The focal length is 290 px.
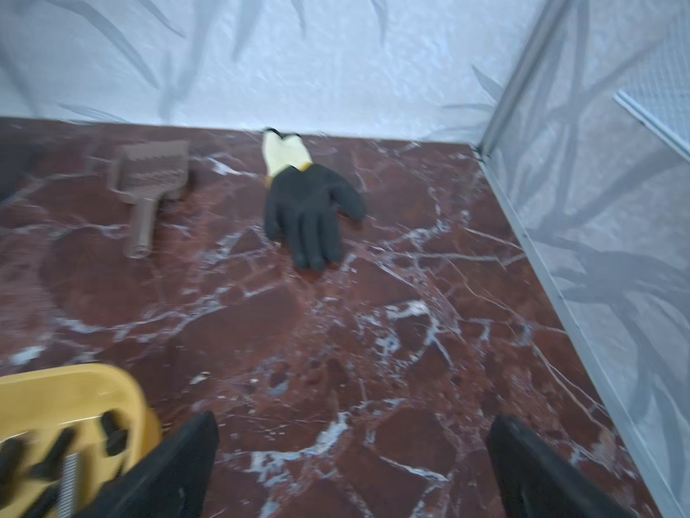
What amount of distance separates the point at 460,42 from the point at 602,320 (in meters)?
0.44

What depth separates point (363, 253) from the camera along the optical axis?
0.38 meters

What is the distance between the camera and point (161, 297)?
1.047 feet

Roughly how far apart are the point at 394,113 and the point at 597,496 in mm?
568

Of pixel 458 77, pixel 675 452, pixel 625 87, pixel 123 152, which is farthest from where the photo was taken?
pixel 458 77

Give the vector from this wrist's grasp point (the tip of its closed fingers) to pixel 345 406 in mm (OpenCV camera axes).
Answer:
(-2, 78, 179)

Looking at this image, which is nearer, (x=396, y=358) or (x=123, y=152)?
(x=396, y=358)

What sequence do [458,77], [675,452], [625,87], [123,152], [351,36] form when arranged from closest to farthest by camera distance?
[675,452]
[625,87]
[123,152]
[351,36]
[458,77]

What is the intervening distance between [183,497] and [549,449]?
9.8 cm

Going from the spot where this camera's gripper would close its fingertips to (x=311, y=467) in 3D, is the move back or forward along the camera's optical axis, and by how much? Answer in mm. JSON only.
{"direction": "forward", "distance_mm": 149}

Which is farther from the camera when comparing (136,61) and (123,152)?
(136,61)

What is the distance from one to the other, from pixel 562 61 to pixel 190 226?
1.907 ft

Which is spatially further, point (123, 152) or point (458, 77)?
point (458, 77)

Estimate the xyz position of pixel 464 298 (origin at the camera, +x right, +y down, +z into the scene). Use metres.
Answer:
(0.148, 0.045, 0.356)

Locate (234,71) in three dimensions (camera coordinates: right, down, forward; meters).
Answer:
(-0.179, -0.284, 0.476)

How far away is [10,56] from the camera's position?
444mm

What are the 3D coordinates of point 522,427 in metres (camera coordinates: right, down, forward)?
(0.051, 0.045, 0.082)

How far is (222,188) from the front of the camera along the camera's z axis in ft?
1.39

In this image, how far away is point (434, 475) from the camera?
9.80 inches

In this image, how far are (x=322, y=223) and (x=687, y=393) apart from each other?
41.7cm

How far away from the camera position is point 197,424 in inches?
3.44

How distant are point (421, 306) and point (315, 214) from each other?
0.17 m

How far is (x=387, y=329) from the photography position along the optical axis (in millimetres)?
323

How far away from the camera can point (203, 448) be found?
0.09 meters

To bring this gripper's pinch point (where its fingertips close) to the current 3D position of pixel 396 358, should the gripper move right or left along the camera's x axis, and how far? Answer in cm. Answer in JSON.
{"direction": "right", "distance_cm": 5.2}

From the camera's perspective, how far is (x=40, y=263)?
0.33 meters

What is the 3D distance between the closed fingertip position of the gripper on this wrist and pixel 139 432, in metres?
0.18
